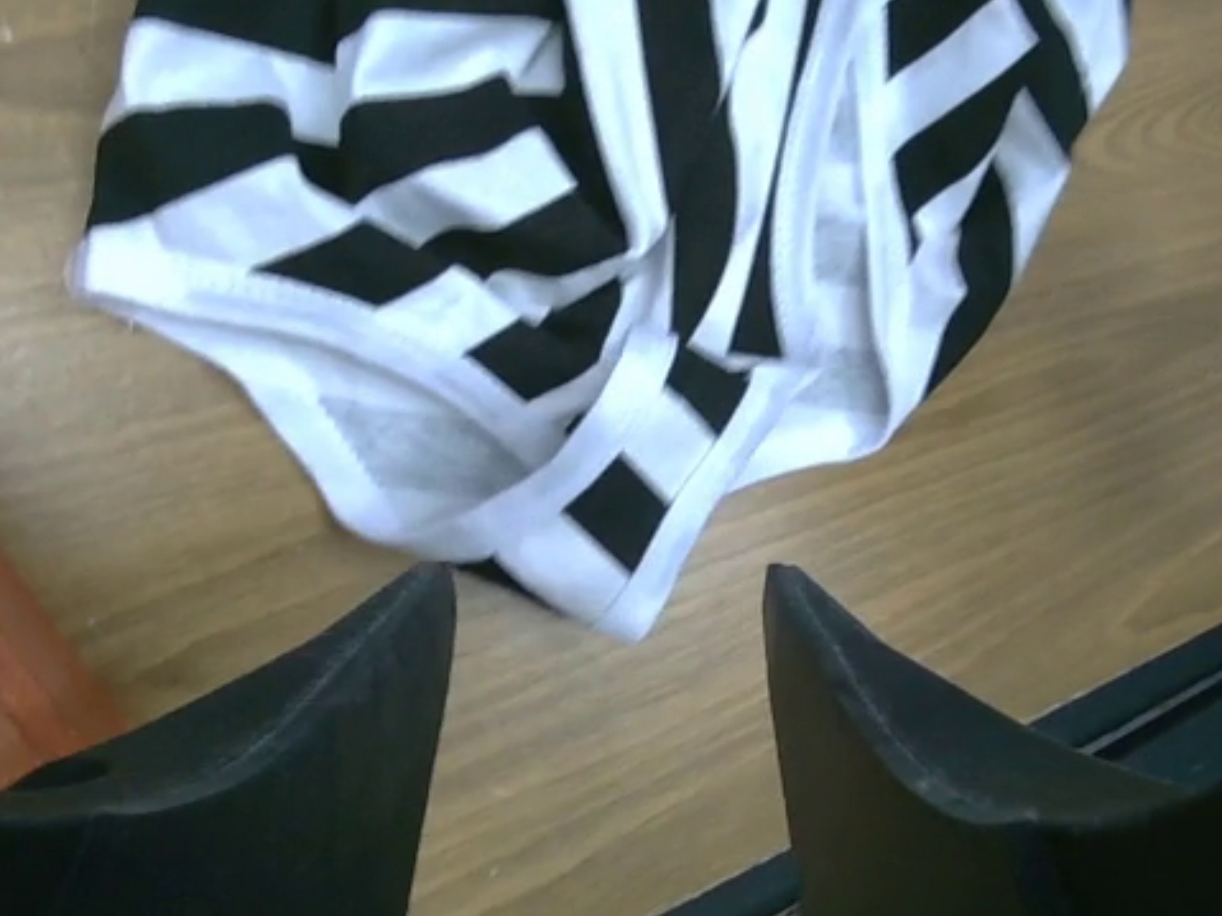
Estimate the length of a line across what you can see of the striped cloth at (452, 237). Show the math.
Actual span ≈ 25.6 cm
Edge pixels: (88, 237), (1037, 237)
Span in the image = 1037 - 88 = 949 px
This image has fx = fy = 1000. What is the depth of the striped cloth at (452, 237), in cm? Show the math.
Distance = focal length × actual span / span in the image = 1000 × 25.6 / 949 = 27.0 cm
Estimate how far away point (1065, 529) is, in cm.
35.0
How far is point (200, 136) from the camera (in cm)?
20.9
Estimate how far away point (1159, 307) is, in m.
0.369
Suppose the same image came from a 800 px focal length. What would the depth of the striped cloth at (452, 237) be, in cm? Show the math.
Distance = focal length × actual span / span in the image = 800 × 25.6 / 949 = 21.6 cm
